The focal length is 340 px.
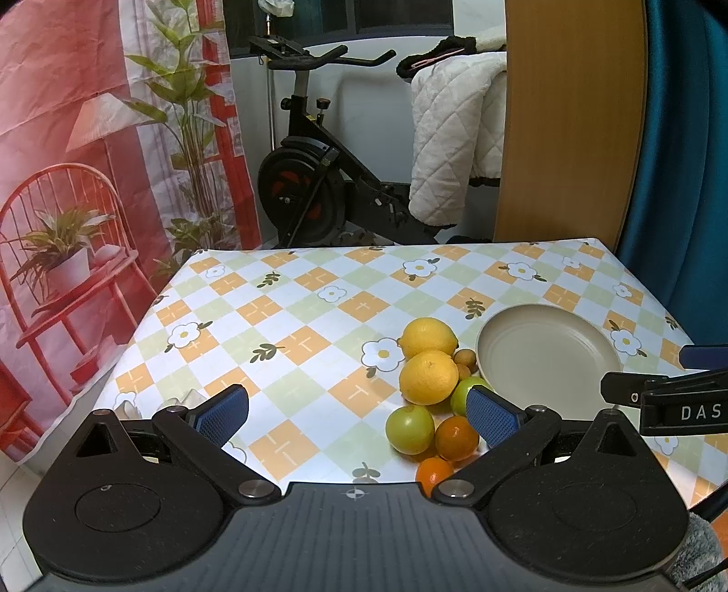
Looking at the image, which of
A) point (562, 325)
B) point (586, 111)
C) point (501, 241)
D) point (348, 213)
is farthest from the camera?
point (348, 213)

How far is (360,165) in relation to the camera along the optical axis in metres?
1.20

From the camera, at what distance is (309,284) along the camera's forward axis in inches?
21.48

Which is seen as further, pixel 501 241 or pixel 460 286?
pixel 501 241

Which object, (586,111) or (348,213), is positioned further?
(348,213)

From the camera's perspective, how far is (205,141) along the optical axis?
0.92m

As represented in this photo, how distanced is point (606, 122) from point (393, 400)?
2.231 ft

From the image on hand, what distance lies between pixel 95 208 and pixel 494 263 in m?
0.95

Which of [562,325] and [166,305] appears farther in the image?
[166,305]

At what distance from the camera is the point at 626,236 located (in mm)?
578

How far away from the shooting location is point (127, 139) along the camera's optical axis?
684 millimetres

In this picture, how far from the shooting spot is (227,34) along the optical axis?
1.18m

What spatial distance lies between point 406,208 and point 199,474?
1.24 m

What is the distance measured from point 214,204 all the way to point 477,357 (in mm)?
998

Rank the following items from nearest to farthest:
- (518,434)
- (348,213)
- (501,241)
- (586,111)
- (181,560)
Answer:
(181,560)
(518,434)
(586,111)
(501,241)
(348,213)

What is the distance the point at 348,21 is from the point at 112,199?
4.169ft

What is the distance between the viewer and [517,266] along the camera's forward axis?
1.797 ft

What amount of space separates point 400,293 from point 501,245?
25.8 cm

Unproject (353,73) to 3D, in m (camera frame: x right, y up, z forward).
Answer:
(-0.013, 1.011, 1.220)

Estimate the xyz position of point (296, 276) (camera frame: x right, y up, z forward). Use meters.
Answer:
(-0.101, 0.054, 0.568)

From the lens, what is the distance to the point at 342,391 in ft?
1.24

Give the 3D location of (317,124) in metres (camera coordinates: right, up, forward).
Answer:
(-0.147, 0.701, 1.162)

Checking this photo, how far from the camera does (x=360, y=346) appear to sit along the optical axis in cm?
43.0
